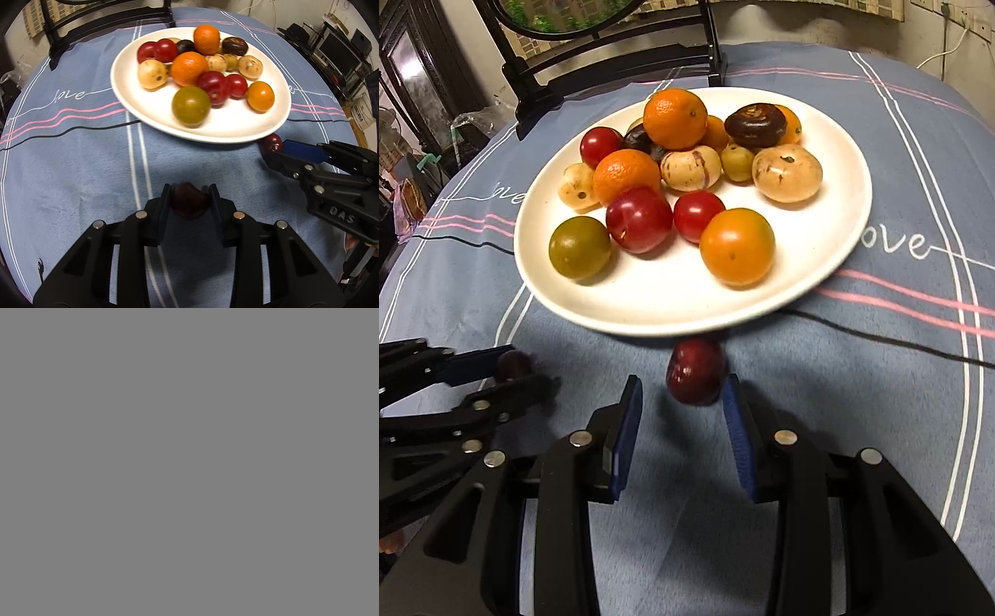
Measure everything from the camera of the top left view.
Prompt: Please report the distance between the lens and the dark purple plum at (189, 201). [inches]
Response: Approximately 4.1 inches

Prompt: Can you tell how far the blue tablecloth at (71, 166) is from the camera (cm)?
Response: Approximately 12.5 centimetres

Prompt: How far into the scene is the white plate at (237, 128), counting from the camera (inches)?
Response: Approximately 6.1 inches

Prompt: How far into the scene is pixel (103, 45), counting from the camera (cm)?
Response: Approximately 22.0 centimetres

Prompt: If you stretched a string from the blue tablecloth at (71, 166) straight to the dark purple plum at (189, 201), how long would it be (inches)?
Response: Approximately 5.4 inches

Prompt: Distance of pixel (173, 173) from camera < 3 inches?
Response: No

